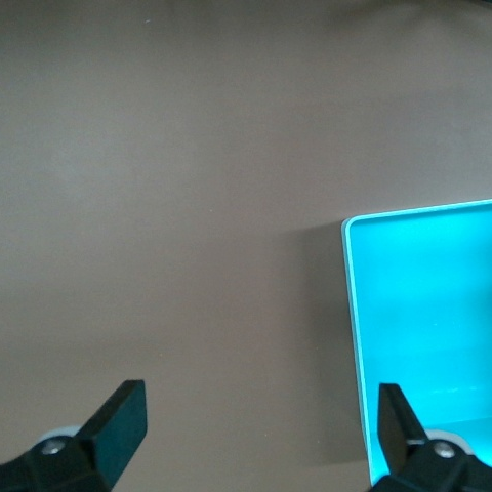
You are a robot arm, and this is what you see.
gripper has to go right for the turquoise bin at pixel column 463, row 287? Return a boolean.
True
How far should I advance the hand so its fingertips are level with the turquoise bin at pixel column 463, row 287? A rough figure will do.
36 cm
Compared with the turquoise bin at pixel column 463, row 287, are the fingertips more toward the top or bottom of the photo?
Bottom
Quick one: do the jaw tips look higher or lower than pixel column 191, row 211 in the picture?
Lower
